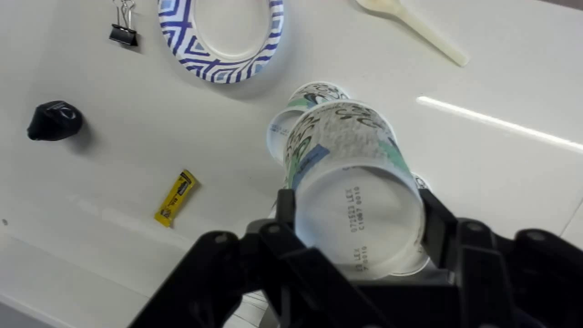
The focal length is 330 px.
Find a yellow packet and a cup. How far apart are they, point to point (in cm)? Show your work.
Yellow packet: pixel (185, 182), depth: about 49.4 cm
Cup: pixel (359, 204), depth: about 14.8 cm
Difference in the image plane: about 19.0 cm
Depth difference = 49.4 - 14.8 = 34.6 cm
Total distance = sqrt(difference in the image plane^2 + depth difference^2) = sqrt(19.0^2 + 34.6^2) = 39.5 cm
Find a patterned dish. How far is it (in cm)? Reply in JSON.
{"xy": [215, 69], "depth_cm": 40.0}
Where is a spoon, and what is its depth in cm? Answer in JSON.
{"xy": [450, 51], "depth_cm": 35.2}
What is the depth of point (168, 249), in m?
0.556
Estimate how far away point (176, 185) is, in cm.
50.0
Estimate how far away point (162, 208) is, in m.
0.520
